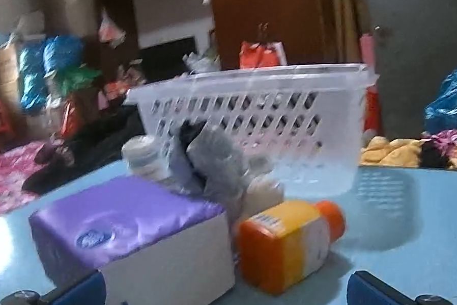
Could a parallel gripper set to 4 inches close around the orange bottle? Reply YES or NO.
YES
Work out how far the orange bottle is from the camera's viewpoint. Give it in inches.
Its depth is about 9.3 inches.
